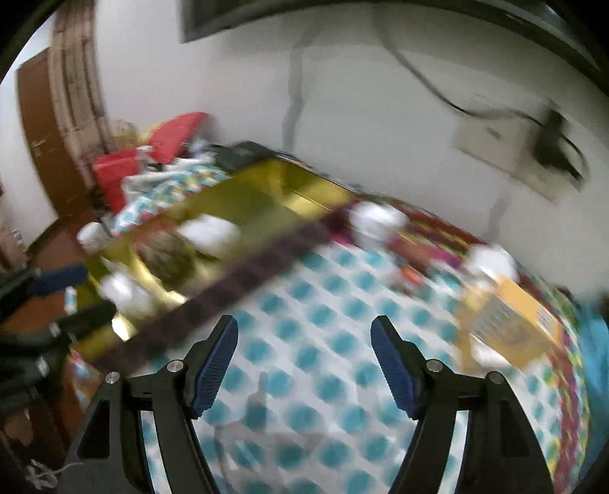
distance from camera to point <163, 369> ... 6.6 centimeters
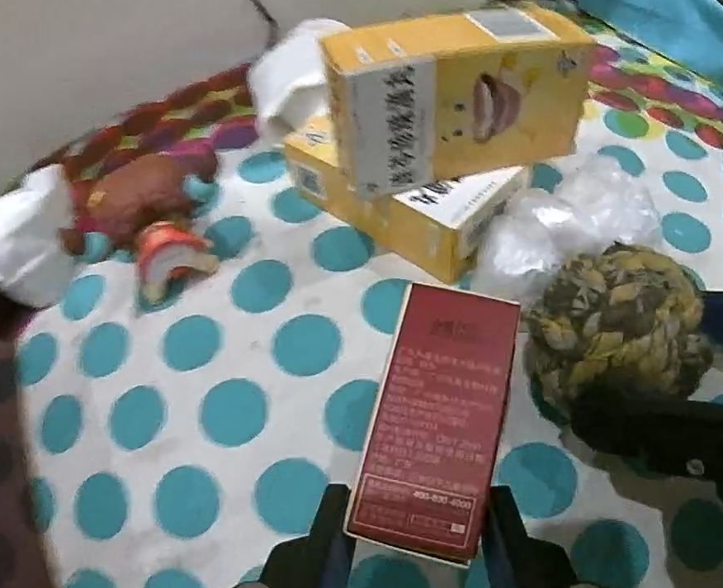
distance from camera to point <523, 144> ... 16.4 centimeters
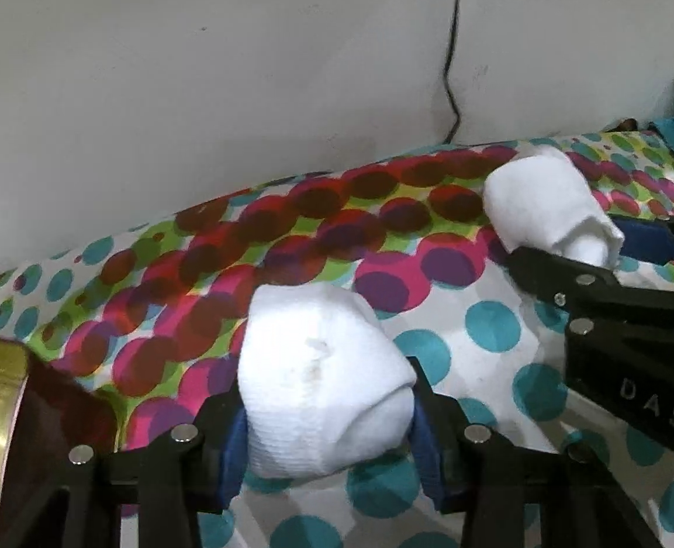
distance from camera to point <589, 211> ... 11.4 centimeters
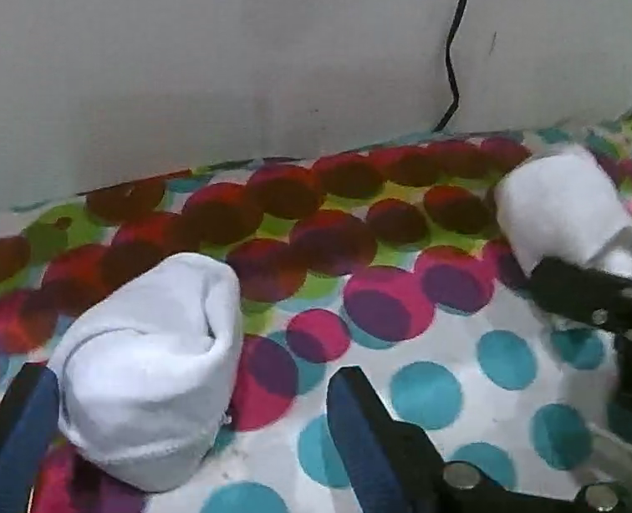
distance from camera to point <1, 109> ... 16.6 centimeters
